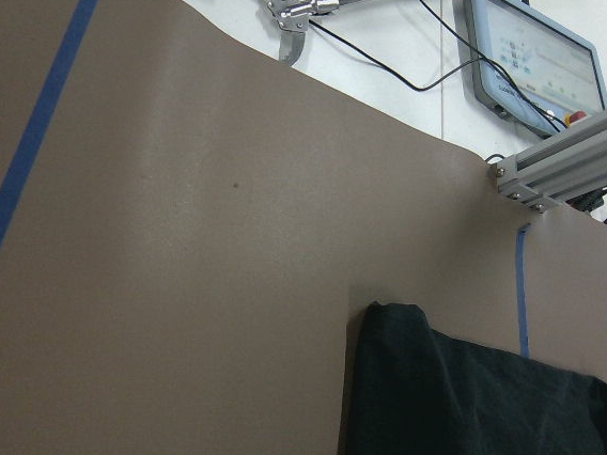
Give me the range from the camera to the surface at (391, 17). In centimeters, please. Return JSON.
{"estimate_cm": 65.3}
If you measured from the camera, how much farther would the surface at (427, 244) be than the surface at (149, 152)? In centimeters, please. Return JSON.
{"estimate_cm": 9.8}
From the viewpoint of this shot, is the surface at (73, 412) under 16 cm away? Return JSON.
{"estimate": false}
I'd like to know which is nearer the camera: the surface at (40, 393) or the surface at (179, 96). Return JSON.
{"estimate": "surface at (40, 393)"}
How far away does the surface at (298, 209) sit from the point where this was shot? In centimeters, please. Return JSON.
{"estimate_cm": 35.0}
